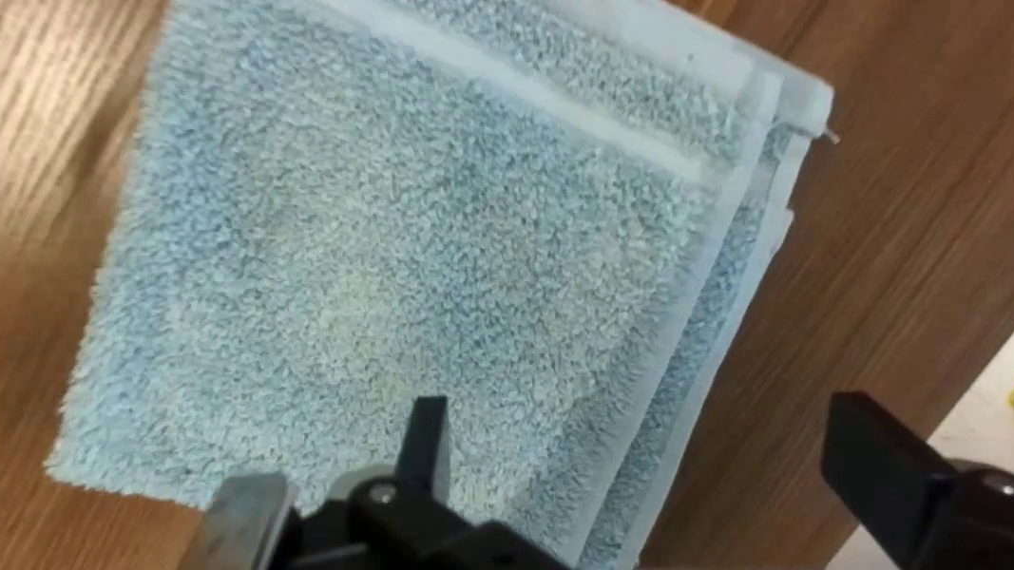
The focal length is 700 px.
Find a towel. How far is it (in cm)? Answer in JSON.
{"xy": [449, 246], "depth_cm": 20.0}
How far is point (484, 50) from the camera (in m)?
0.184
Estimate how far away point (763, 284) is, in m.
0.231
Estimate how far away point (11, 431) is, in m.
0.206
